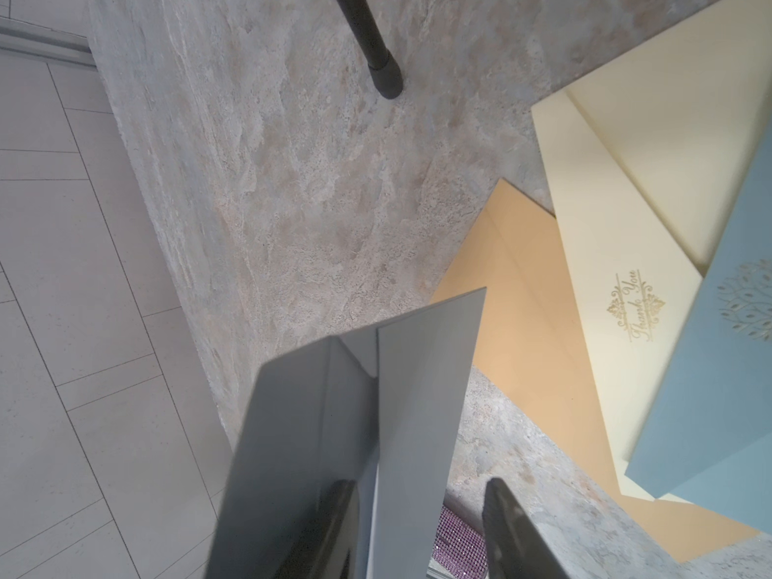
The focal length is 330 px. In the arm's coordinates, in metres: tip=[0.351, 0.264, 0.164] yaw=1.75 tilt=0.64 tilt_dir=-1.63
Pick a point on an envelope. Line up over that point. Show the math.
Envelope: at (532, 356)
Spot straight below the gripper: (555, 326)
Gap right in the picture: about -0.013 m
Gap up in the picture: about -0.024 m
Picture right, in the arm's axes = (cos(yaw), sin(yaw)) = (cos(1.75), sin(1.75)) = (-0.178, 0.984)
Picture up, in the arm's axes = (-sin(yaw), cos(yaw)) = (-0.984, -0.178)
Move = gap right * picture right + gap up * picture up = -0.013 * (-0.178, 0.984) + (-0.024) * (-0.984, -0.178) = (0.026, -0.009) m
Target = tip + move = (0.351, 0.264) + (0.026, -0.009) = (0.377, 0.255) m
Length of the move = sqrt(0.026^2 + (-0.009)^2) = 0.028 m
Already lined up (within 0.02 m)? 0.028 >= 0.02, so no
